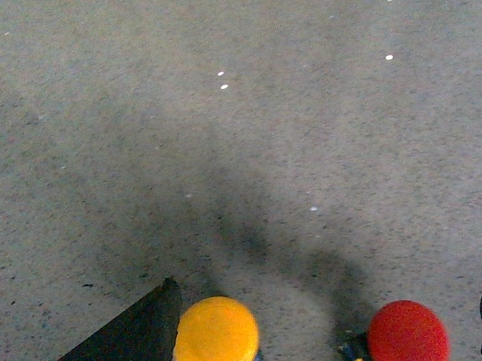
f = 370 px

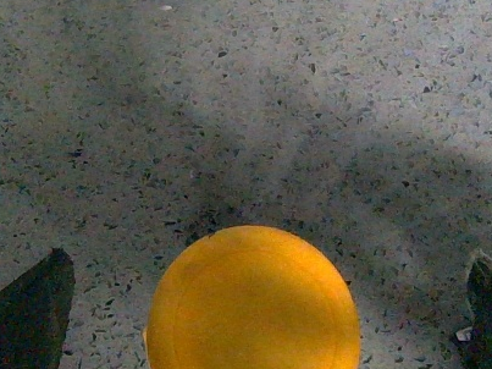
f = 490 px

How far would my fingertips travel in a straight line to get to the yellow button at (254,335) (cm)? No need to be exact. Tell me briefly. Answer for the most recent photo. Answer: My estimate: 2 centimetres.
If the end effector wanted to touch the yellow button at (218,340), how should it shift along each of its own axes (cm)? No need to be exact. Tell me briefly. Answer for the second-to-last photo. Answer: Approximately 4 centimetres left, 6 centimetres down and 3 centimetres forward.
